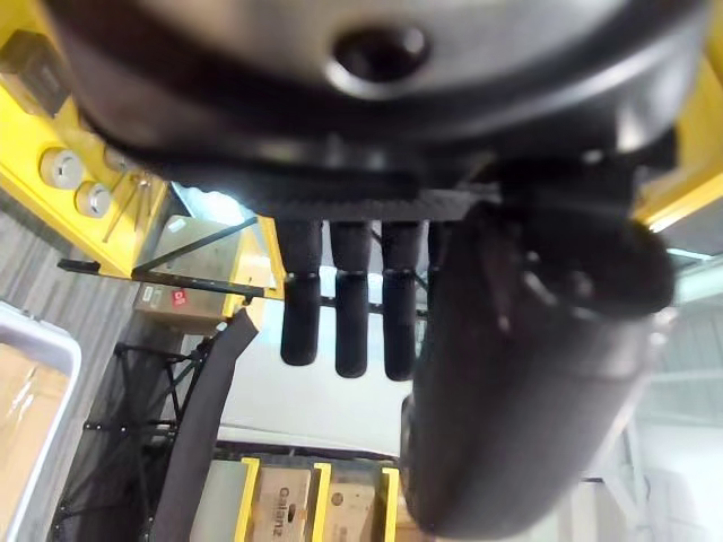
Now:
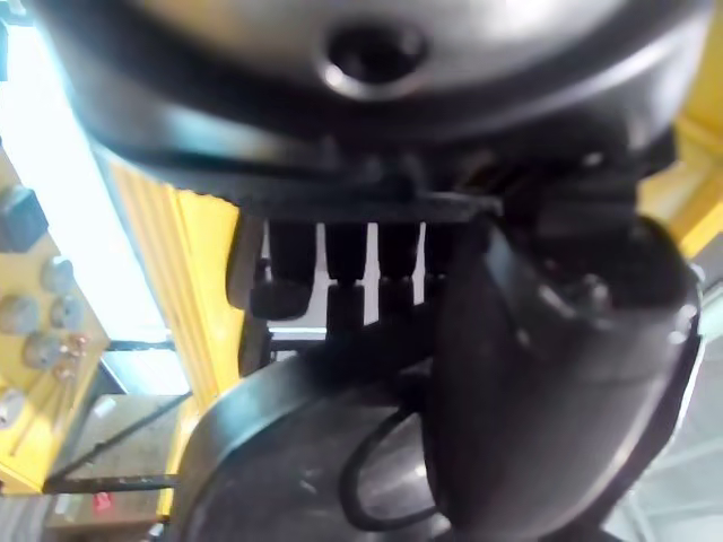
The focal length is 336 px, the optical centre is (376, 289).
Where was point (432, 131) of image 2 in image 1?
on the gripper
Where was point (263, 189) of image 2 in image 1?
on the gripper
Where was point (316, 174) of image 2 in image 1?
on the gripper
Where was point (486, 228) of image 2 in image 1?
on the gripper
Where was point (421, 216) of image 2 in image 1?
on the gripper
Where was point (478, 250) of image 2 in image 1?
on the gripper
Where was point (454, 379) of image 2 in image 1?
on the gripper
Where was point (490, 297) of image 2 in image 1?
on the gripper
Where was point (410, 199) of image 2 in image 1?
on the gripper
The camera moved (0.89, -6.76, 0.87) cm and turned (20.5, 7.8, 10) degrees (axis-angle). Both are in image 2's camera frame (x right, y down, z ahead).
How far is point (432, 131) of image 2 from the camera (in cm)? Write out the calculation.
Match in image 1: it moves with the camera, so can't triangulate
Estimated depth ≈ 4.3 cm
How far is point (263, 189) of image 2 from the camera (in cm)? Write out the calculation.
Match in image 1: it moves with the camera, so can't triangulate
Estimated depth ≈ 5.4 cm
